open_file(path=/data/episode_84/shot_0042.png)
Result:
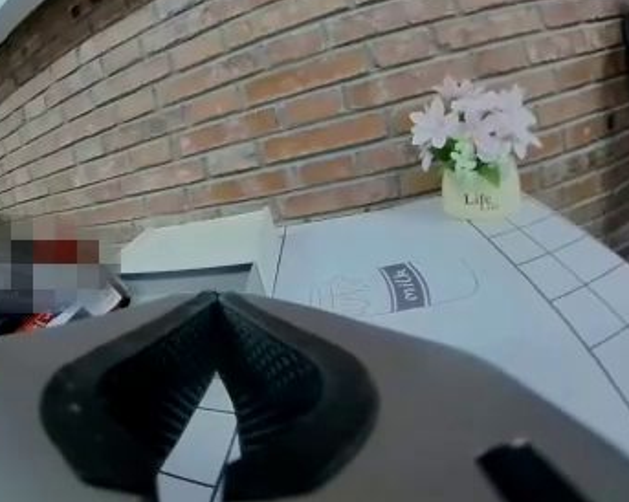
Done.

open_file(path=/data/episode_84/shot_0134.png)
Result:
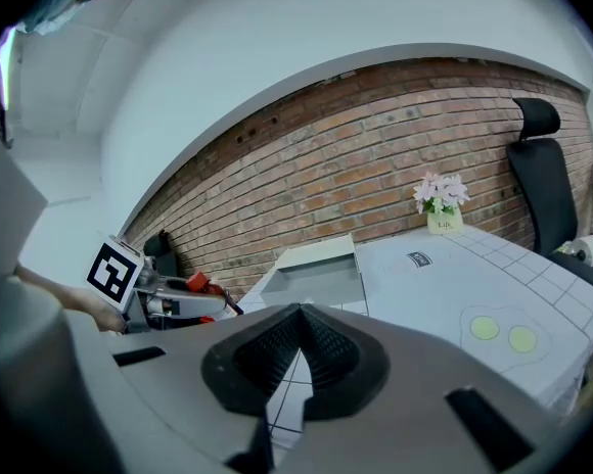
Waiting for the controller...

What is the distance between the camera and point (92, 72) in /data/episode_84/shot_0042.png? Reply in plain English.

395 mm.

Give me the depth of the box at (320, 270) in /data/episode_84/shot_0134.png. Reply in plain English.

Looks like 453 mm.

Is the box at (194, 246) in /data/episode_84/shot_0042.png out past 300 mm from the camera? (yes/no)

yes

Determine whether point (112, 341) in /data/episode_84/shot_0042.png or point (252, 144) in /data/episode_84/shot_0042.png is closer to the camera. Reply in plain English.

point (112, 341) in /data/episode_84/shot_0042.png

